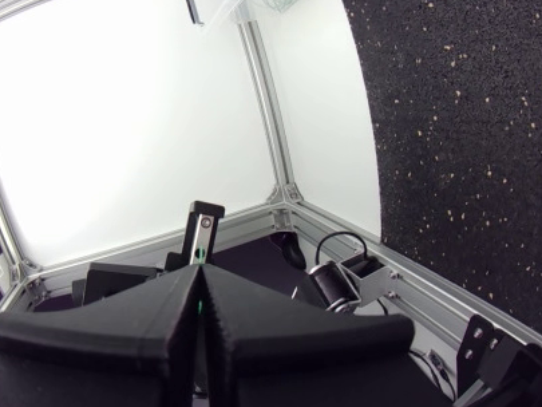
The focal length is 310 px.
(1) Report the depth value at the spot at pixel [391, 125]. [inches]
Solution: 15.7 in.
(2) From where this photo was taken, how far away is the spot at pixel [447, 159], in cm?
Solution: 32.6 cm.
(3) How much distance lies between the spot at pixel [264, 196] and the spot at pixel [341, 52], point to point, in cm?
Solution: 46.1 cm.
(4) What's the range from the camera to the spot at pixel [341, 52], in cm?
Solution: 44.7 cm.
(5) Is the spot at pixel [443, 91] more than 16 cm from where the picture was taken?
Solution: Yes.
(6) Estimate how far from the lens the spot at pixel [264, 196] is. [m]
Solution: 0.826 m.
